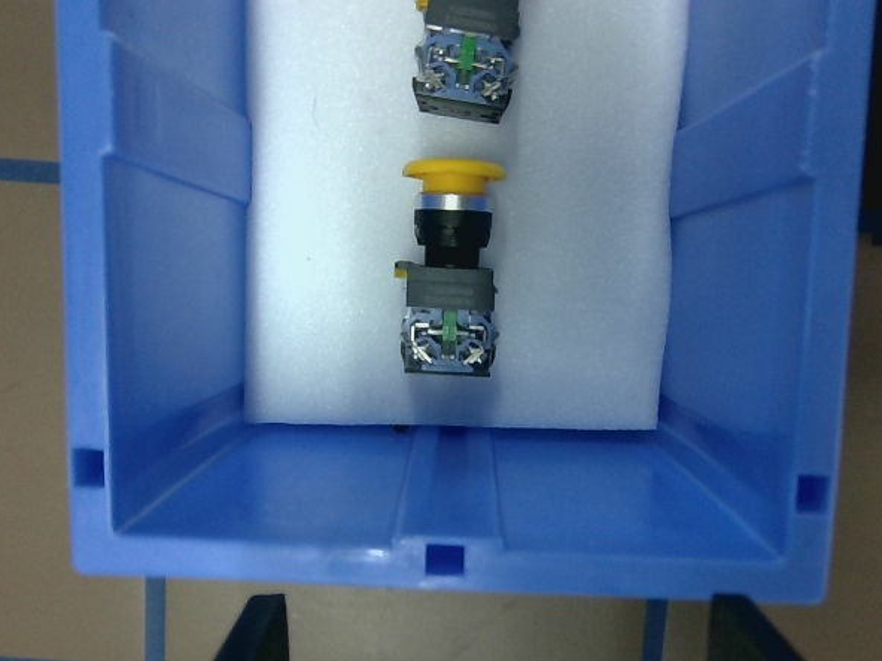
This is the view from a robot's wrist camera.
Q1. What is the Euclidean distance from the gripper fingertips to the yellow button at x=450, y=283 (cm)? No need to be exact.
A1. approximately 12 cm

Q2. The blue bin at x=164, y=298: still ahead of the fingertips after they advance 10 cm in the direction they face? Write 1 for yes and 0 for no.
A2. 0

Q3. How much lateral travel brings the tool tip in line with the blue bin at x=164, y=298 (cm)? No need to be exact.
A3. 10 cm to the left

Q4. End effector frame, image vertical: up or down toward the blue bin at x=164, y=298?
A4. up

